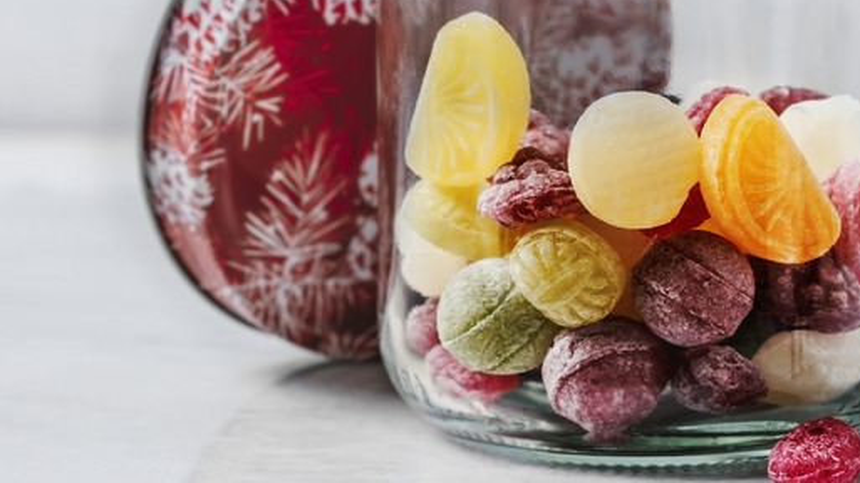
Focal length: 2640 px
The distance between the lens and the point at (255, 140) is 41.9 centimetres.
Of the two, the pile of candy seen at (641, 242) and the red jar lid seen at (317, 66), the farther is the red jar lid.
From the viewpoint of this photo, the white candy seen at (818, 364) is 37.4 centimetres away.
The distance from the camera to the point at (741, 222) comes out to 35.9 centimetres.
Looking through the camera, the green candy seen at (492, 321) is about 36.6 centimetres away.
The distance from the camera to the point at (478, 12) comes out to 38.2 centimetres.
In this image, the depth of the point at (488, 366) is roughly 36.9 centimetres.
